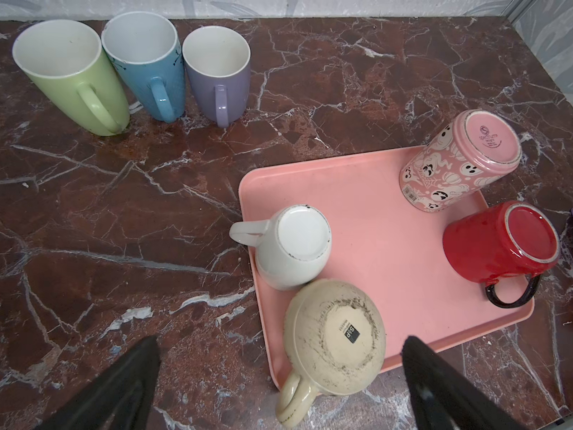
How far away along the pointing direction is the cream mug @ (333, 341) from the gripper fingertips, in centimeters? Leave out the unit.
7.6
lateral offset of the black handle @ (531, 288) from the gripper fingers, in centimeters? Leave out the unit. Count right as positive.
+29.4
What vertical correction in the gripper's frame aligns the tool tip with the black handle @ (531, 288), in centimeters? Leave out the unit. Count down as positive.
+11.4
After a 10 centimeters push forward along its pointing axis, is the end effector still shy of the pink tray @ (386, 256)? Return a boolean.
True
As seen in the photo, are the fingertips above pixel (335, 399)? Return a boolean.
True
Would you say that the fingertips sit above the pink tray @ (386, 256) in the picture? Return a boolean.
False
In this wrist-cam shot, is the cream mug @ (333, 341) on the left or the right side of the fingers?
right
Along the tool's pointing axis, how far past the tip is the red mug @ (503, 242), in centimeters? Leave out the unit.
17.2
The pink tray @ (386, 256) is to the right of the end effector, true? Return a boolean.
True
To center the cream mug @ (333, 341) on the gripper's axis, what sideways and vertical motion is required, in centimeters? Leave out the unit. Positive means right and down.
[+4.3, +9.7]
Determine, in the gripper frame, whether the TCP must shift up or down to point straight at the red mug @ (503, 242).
down
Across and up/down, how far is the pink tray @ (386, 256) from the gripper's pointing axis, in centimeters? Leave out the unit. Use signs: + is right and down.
[+14.5, +11.5]
